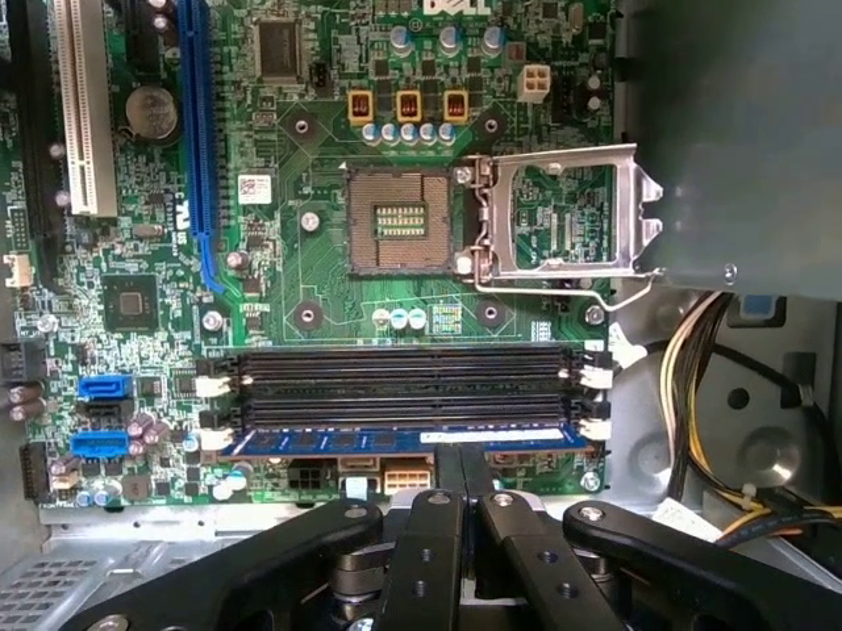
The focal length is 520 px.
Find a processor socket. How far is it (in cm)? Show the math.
Location: (401, 220)
Endpoints: (398, 170), (401, 273)
Size in the image = sqrt((401 - 398)^2 + (273 - 170)^2) = 103 px
Actual size ≈ 4.1 cm
Depth = focal length * actual size / size in the image = 520 * 4.1 / 103 = 20.7 cm
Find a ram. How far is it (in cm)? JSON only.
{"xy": [394, 437], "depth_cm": 20.3}
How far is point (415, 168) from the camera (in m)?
0.206
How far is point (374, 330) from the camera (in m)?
0.213
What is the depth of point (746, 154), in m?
0.140
